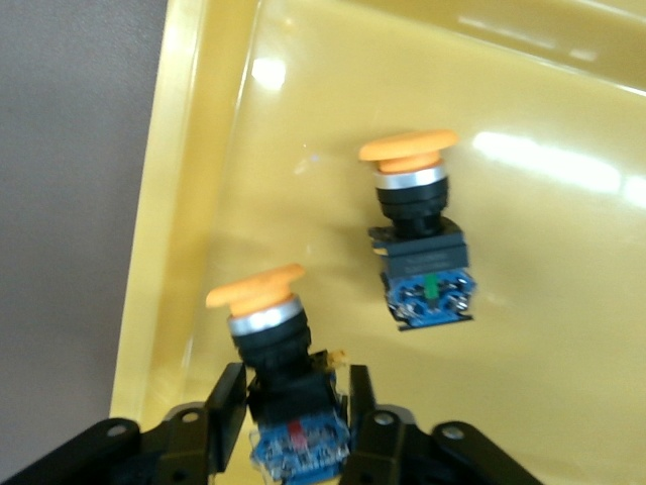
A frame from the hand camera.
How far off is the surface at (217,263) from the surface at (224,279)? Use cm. 1 cm
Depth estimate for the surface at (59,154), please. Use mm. 177 mm
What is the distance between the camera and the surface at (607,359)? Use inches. 8 in
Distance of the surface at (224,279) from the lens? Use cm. 19 cm
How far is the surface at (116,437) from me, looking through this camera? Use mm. 105 mm
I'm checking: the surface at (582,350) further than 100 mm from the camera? yes
